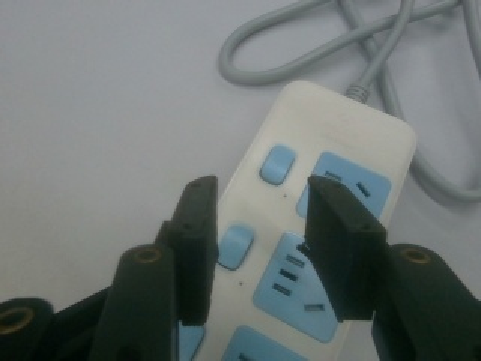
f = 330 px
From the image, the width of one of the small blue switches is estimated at 1.1cm.
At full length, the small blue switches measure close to 1.9cm.
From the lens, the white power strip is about 14.2cm away.
